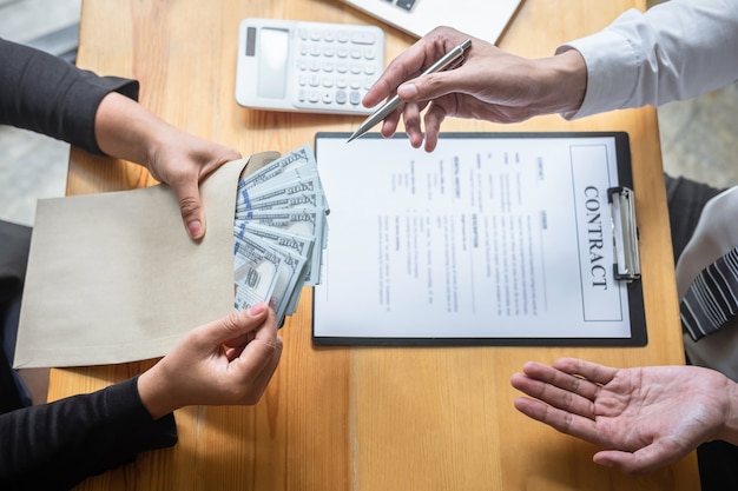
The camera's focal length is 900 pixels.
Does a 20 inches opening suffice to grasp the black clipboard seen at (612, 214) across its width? Yes.
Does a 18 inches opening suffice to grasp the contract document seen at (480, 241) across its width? Yes.
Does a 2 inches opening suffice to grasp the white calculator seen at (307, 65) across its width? No.
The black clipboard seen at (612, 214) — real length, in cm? 28.9 centimetres.
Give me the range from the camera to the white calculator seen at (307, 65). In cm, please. 89.4 centimetres.
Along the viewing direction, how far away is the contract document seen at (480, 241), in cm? 85.5 centimetres.
